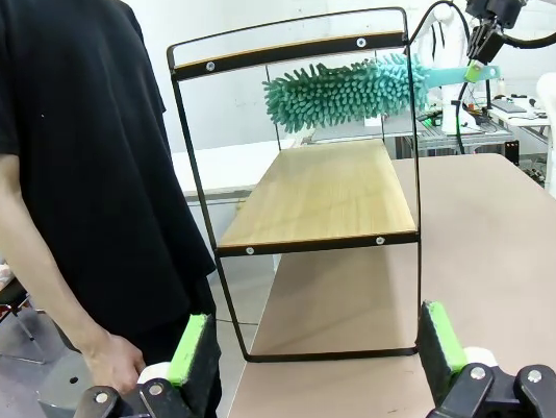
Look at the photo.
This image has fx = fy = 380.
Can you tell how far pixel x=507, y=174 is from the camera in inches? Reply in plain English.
I'd estimate 33 inches.
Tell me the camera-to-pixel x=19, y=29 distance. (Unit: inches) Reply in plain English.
It's about 13 inches away.
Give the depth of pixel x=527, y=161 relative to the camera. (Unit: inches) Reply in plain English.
Close to 126 inches.
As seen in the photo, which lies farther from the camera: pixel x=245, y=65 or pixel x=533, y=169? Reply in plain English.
Pixel x=533, y=169 is the farther one.
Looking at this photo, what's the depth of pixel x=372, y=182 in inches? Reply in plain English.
Somewhere near 18 inches.
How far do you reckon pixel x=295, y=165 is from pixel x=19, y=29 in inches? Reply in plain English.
Looks like 18 inches.
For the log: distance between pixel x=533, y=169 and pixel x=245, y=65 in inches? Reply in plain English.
roughly 143 inches
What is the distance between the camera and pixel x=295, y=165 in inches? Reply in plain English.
I'd estimate 24 inches.
